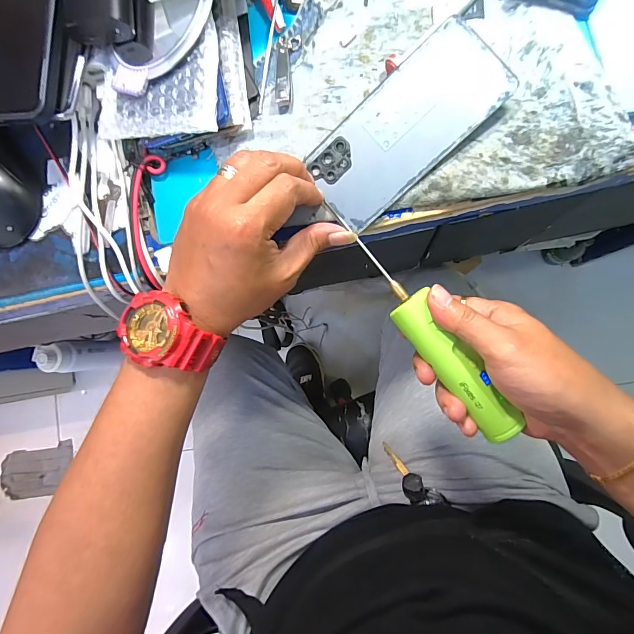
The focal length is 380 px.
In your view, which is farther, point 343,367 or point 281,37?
point 343,367

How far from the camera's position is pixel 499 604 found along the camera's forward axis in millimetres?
290

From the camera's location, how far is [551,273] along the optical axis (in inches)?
38.97

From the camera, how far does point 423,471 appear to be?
0.458 m

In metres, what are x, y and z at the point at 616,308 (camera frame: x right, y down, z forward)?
(0.910, -0.026, 1.097)

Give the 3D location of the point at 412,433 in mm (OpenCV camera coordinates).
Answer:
(122, 148, 481)

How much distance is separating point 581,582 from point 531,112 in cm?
40.1

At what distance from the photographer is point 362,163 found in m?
0.277

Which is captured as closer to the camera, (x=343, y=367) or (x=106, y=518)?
(x=106, y=518)

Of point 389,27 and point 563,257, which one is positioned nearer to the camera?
point 389,27

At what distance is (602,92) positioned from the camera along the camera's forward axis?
0.802 feet

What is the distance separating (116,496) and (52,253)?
0.211 m

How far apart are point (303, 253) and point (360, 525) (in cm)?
32.2

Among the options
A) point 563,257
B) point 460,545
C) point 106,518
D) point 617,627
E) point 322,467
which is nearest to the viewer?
point 106,518

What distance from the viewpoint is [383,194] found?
10.89 inches

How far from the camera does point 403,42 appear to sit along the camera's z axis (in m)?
0.281

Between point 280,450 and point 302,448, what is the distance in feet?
0.099

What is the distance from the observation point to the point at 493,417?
26.1 centimetres

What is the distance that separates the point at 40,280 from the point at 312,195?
0.819 ft

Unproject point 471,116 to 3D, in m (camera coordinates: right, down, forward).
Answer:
(0.110, -0.142, 0.255)

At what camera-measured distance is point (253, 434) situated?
52.3cm

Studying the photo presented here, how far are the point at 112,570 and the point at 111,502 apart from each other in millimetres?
41

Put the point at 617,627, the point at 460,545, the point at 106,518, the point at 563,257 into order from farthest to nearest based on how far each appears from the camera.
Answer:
1. the point at 563,257
2. the point at 460,545
3. the point at 617,627
4. the point at 106,518
